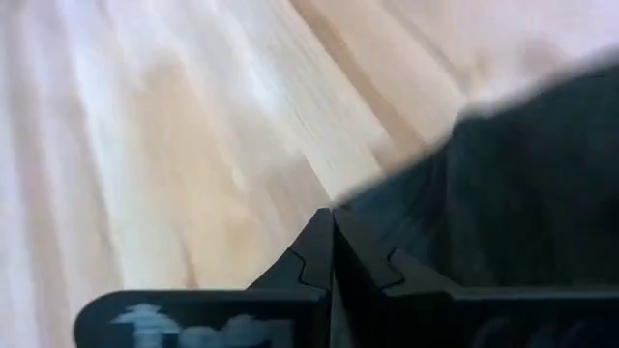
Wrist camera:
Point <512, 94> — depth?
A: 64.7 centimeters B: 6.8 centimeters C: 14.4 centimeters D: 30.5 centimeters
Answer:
C
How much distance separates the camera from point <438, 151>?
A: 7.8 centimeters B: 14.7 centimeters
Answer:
B
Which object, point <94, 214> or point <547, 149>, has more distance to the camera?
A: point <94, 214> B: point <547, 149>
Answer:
A
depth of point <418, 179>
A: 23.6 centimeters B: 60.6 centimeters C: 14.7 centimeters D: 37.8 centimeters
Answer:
C
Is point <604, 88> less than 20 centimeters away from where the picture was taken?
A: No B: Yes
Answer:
B
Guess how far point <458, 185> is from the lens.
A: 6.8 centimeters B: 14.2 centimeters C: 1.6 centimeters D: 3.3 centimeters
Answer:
B
